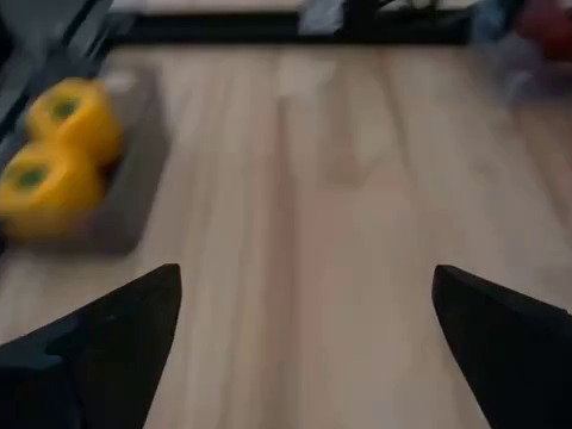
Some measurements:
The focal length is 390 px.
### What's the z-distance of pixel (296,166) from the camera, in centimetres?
40.8 cm

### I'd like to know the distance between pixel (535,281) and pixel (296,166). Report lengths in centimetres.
24.1 cm

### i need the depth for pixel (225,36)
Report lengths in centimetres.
54.6 cm

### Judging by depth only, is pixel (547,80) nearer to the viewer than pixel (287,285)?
no

